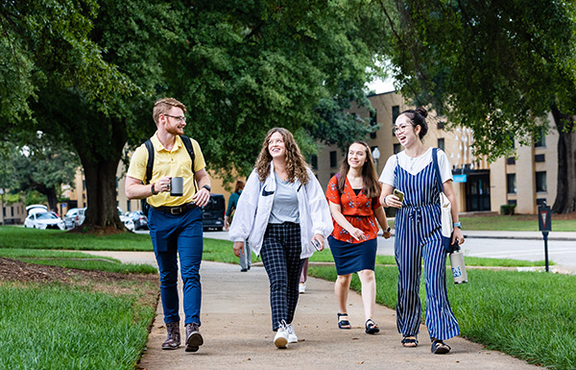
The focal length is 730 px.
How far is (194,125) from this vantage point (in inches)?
966

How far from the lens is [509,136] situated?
50.4ft

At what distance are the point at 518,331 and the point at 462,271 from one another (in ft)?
2.62

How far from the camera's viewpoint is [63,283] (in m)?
9.73

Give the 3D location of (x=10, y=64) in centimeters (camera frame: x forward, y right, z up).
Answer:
(1438, -550, 237)

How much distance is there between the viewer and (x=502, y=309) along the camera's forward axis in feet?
24.7

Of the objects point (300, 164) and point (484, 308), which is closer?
point (300, 164)

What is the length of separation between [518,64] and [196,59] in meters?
15.5

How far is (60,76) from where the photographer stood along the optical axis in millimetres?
12055

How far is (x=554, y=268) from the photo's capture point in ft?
51.8

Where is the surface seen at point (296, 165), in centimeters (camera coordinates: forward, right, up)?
(653, 7, 17)

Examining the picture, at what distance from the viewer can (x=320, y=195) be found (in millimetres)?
6500

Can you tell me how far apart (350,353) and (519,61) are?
18.3 ft

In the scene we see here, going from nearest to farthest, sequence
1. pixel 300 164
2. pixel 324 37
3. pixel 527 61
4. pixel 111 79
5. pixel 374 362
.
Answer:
pixel 374 362 → pixel 300 164 → pixel 527 61 → pixel 111 79 → pixel 324 37

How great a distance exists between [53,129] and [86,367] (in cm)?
2663

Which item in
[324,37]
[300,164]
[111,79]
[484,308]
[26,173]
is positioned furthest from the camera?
[26,173]

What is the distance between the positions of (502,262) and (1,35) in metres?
11.3

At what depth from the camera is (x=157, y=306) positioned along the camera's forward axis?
28.9 ft

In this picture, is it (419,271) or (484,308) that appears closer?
(419,271)

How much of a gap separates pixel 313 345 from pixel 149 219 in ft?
5.90

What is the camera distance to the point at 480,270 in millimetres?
13914

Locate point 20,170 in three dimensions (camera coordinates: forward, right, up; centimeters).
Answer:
(7606, -2797, 151)

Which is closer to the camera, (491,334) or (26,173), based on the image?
(491,334)
